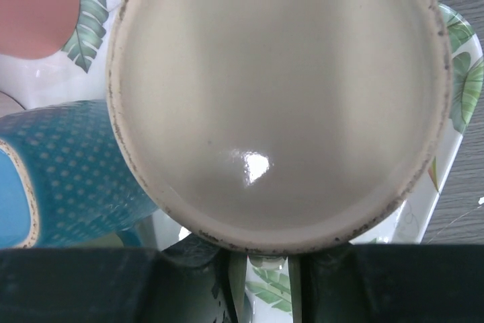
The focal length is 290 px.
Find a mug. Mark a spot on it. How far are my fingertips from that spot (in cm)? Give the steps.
Where the fingertips would meet: at (267, 200), depth ≈ 14.9 cm
Mug: at (279, 97), depth ≈ 8.2 cm
Forward = object depth − fingertip depth = 8.2 − 14.9 = -6.7 cm
Right of the fingertips ≈ 0.5 cm
Down from the fingertips ≈ -3.7 cm
Straight-line distance = √(forward² + right² + down²) = √((-6.7)² + 0.5² + (-3.7)²) = 7.7 cm
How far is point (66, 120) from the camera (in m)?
0.131
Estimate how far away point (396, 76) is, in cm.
7.9
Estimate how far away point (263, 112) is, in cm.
8.3
